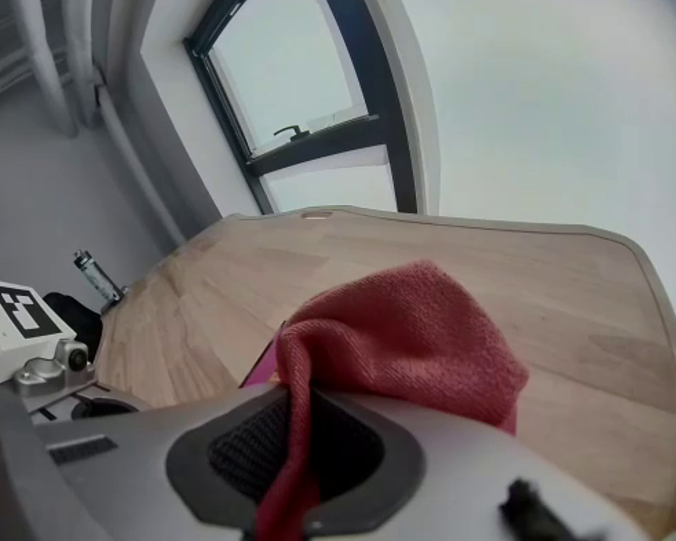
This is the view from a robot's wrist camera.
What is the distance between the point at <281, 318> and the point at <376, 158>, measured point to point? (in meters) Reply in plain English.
The Euclidean distance from the point at <281, 318> to the point at <376, 158> measures 0.725 meters.

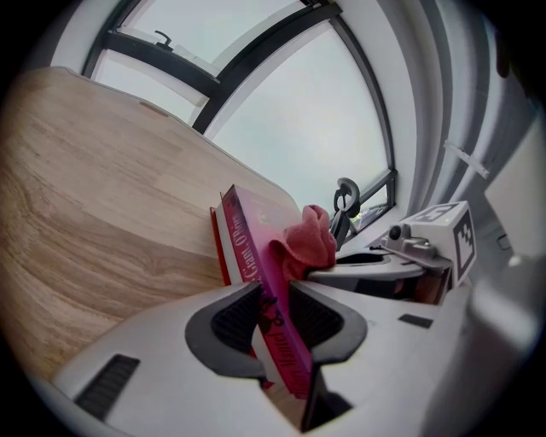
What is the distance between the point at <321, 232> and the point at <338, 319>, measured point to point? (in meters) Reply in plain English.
The Euclidean distance from the point at <321, 232> to the point at <338, 319> measures 0.074 meters.

